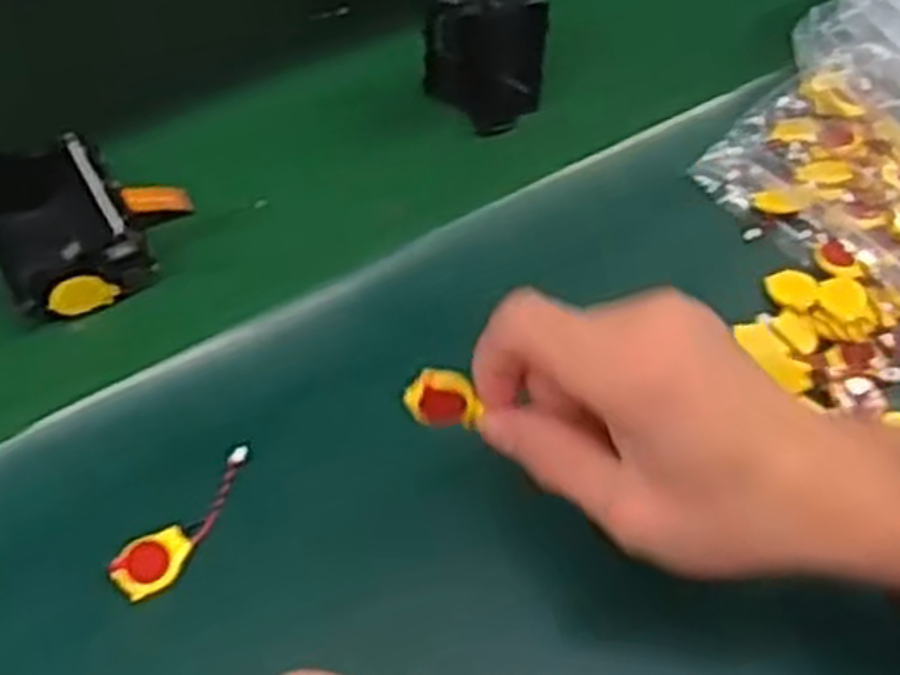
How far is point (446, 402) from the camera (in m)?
0.369
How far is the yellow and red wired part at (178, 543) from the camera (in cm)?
40.3
